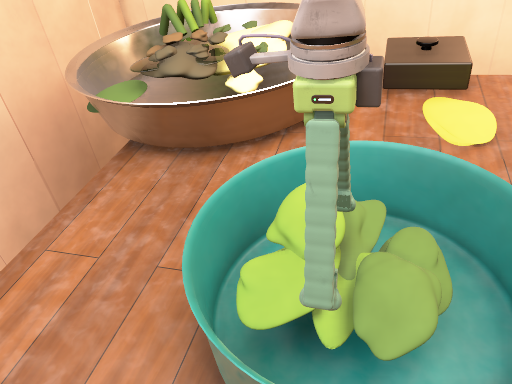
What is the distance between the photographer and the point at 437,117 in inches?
46.85

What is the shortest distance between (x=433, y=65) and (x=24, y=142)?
1.648 m

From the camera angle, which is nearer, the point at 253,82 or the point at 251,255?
the point at 251,255

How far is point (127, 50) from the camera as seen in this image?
1678 millimetres

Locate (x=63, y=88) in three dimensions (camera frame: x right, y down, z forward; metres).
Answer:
(-0.923, -0.497, 1.999)

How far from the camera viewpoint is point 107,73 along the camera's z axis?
1578mm

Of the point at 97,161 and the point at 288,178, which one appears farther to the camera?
the point at 97,161

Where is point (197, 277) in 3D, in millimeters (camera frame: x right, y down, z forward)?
(-90, 131, 639)

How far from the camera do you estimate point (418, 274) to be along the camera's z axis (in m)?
0.568

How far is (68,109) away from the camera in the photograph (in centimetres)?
204.2

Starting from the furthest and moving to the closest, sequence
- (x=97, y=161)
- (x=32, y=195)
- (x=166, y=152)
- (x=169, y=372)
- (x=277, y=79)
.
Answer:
1. (x=97, y=161)
2. (x=32, y=195)
3. (x=277, y=79)
4. (x=166, y=152)
5. (x=169, y=372)

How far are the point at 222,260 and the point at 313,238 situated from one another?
398 mm

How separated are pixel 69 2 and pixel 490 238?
206.8 centimetres

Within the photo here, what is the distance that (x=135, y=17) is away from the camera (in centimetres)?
237.4

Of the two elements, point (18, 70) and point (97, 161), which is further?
point (97, 161)

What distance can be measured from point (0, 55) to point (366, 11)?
5.348 ft

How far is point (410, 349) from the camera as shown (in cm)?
49.5

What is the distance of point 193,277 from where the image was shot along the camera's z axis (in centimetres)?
60.6

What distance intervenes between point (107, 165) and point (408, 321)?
3.104 ft

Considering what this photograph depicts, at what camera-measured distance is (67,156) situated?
2.061m

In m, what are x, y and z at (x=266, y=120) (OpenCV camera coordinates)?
(0.029, -0.199, 1.161)

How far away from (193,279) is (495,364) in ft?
1.496

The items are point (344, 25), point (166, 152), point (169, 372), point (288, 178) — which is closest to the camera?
point (344, 25)
